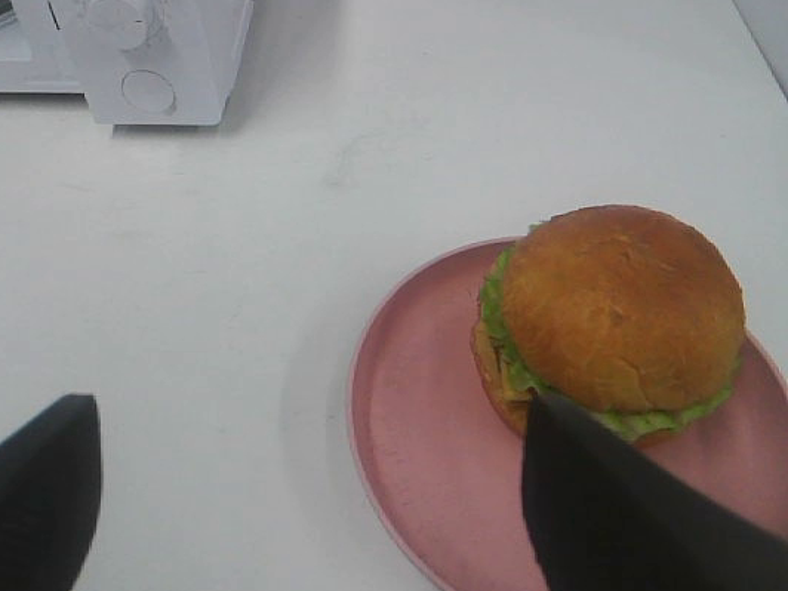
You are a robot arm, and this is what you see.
Do you have the burger in sight? (Y/N)
Y
Give the pixel coordinates of the pink plate.
(425, 415)
